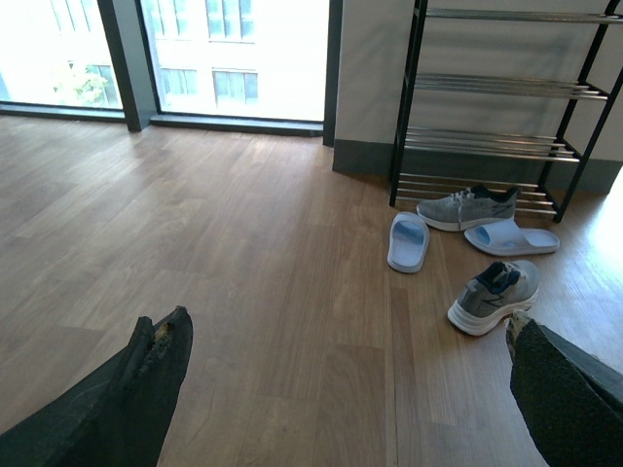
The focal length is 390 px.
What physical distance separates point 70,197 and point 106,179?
0.487ft

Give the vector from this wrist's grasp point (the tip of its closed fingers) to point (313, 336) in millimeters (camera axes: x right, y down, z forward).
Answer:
(-4, 163, 640)

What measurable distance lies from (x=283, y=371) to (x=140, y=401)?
2.091 feet

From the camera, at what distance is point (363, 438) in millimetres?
584

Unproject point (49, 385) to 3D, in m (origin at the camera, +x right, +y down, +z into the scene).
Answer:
(-0.450, 0.252, 0.662)

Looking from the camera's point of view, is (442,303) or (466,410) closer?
(466,410)

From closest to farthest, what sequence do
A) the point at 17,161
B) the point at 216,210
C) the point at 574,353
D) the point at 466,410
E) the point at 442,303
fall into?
the point at 574,353 → the point at 466,410 → the point at 442,303 → the point at 216,210 → the point at 17,161

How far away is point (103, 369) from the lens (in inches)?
2.94

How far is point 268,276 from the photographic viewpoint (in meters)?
0.887

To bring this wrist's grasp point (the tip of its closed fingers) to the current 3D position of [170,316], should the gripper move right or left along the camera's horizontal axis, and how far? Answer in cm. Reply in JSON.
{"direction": "left", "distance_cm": 4.2}

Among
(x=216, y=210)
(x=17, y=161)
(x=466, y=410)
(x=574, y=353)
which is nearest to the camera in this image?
(x=574, y=353)

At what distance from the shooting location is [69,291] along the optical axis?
2.798 feet

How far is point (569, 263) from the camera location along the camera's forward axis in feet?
3.145

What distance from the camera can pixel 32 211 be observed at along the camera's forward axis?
1.172 meters

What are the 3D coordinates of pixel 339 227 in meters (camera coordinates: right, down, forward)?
(0.076, -0.033, 1.072)

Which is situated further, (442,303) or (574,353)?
(442,303)

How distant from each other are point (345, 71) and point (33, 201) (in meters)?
1.073

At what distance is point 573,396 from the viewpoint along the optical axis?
7.6cm

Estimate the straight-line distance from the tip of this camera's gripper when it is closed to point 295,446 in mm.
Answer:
555

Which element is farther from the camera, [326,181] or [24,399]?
[326,181]

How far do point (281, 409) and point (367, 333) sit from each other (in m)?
0.220

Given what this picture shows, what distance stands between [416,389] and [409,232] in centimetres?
46.4

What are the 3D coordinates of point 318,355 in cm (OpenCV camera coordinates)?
(1.3, 21.1, 70.6)

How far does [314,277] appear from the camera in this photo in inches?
34.73

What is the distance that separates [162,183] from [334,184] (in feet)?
1.931

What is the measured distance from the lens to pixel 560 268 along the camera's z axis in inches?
37.37

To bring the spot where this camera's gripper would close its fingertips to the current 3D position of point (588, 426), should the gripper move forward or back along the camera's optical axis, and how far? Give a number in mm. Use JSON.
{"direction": "back", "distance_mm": 28}
